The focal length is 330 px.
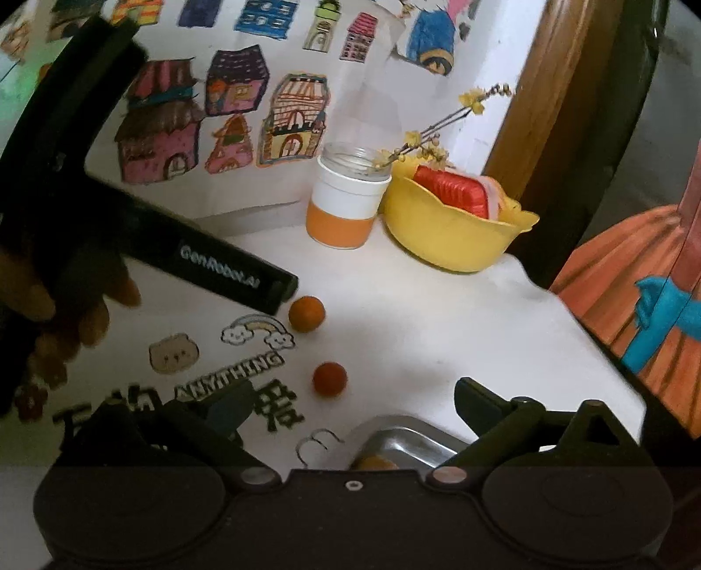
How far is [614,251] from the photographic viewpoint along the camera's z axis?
0.52m

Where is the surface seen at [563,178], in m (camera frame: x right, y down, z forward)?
(0.439, -0.261, 0.548)

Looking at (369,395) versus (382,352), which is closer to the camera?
(369,395)

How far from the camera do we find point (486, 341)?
325 mm

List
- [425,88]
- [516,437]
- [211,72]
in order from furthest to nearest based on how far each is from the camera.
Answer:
1. [425,88]
2. [211,72]
3. [516,437]

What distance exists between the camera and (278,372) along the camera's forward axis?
0.761 feet

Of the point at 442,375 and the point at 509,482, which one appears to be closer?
the point at 509,482

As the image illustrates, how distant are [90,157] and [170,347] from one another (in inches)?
6.98

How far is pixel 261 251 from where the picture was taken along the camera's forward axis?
1.103ft

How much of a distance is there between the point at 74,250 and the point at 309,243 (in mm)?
296

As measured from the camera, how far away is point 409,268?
392 millimetres

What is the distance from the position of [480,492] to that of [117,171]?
1.026 feet

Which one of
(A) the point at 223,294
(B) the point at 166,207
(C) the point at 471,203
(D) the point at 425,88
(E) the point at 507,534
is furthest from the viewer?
(D) the point at 425,88

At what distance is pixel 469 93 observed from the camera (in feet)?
0.93

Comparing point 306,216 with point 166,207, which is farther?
point 306,216

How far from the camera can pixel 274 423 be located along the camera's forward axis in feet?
0.66

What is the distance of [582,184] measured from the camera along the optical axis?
525 mm

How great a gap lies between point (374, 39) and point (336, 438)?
1.288 feet

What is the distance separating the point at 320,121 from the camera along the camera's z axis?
1.045ft

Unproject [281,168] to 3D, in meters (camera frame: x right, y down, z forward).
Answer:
(-0.077, -0.144, 0.327)

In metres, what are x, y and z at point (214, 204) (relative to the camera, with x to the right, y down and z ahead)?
(-0.138, -0.097, 0.294)

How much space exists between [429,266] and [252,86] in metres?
0.29

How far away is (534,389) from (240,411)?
0.29m
